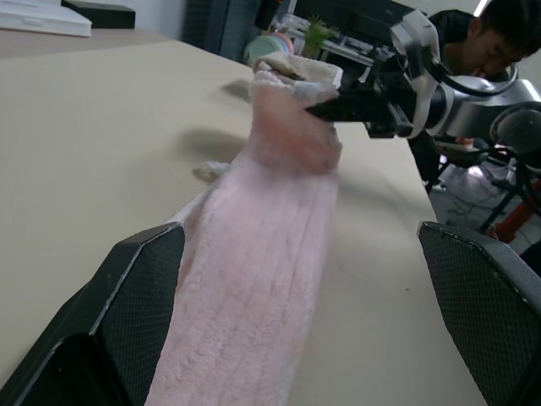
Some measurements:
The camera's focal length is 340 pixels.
Need depth of the point at x=393, y=225 from the camera. about 0.363 metres
For the point at x=348, y=203 and the point at x=149, y=35, whose distance to the camera is larger? the point at x=149, y=35
Farther one, the point at x=195, y=49 or the point at x=329, y=161? the point at x=195, y=49
The point at x=138, y=305 to the point at x=195, y=49, how far? about 0.854 metres
